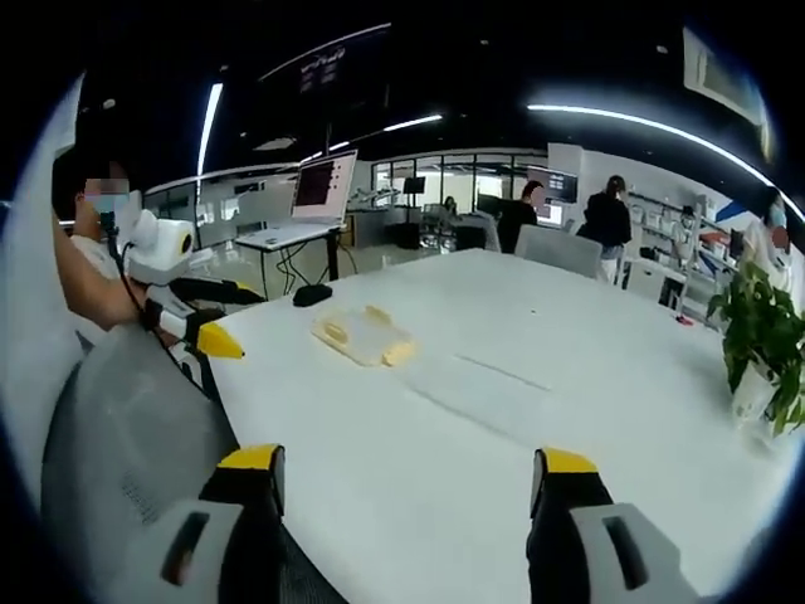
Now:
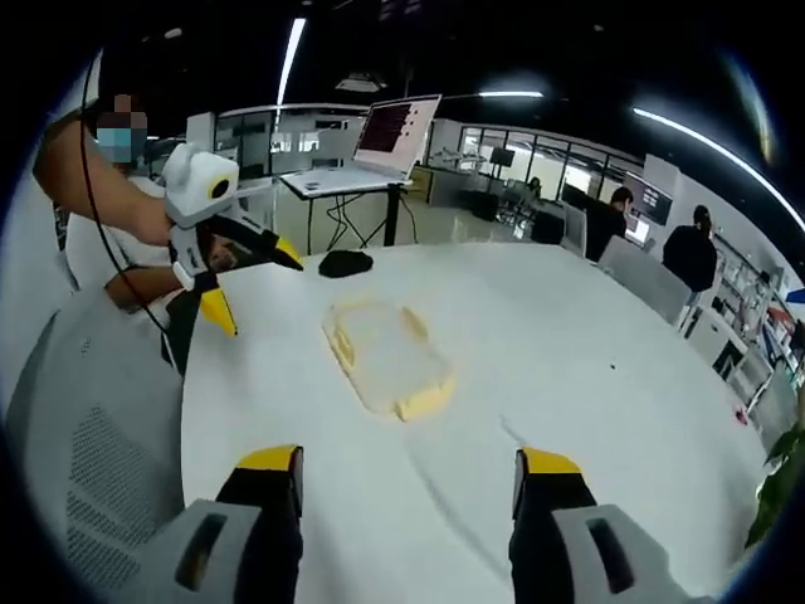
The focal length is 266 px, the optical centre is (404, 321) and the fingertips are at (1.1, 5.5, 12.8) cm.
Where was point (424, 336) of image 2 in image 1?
[388, 321]
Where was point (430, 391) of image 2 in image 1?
[403, 345]
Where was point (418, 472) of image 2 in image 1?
[412, 390]
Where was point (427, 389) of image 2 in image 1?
[402, 345]
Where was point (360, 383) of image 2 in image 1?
[353, 353]
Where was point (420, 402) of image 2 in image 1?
[399, 352]
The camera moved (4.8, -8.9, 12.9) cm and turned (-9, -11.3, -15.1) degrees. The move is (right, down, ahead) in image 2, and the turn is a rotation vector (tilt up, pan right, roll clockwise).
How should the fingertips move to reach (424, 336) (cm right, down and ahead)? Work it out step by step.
In image 1: (388, 321)
Lens distortion: small
Without the rotation = (388, 321) rotated by (9, 11.3, 15.1) degrees = (447, 282)
Parallax in y = 282 - 336 = -54 px
Pixels from centre = 282 - 321 = -39 px
Depth = (focal length * move down - pixels from centre * move ahead) / parallax = (266 * (-8.9) - (-39) * 12.9) / (-54) = (-2367.4 - (-503.1)) / (-54) = -1864.3 / (-54) = 34.5 cm
Right of the camera = (x - centre x) * depth / focal length = (424 - 404) * 34.5 / 266 = 2.6 cm
Down from the camera = (y - centre y) * depth / focal length = (336 - 321) * 34.5 / 266 = 1.9 cm
From the fingertips = (right, down, depth) - fingertips = (2.6, 1.9, 34.5) - (1.1, 5.5, 12.8) = (1.5, -3.6, 21.7) cm
Would the fingertips close on that exact spot? no
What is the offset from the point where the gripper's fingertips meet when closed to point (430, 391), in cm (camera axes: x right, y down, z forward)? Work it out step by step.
In image 1: (403, 345)
Lens distortion: small
Without the rotation = (403, 345) rotated by (9, 11.3, 15.1) degrees = (455, 309)
Parallax in y = 309 - 391 = -82 px
Pixels from centre = 309 - 321 = -12 px
Depth = (focal length * move down - pixels from centre * move ahead) / parallax = (266 * (-8.9) - (-12) * 12.9) / (-82) = (-2367.4 - (-154.8)) / (-82) = -2212.6 / (-82) = 27.0 cm
Right of the camera ~ 2.8 cm
Down from the camera ~ 7.4 cm
From the fingertips = (right, down, depth) - fingertips = (2.8, 7.4, 27.0) - (1.1, 5.5, 12.8) = (1.7, 1.9, 14.2) cm
Would the fingertips close on that exact spot? no
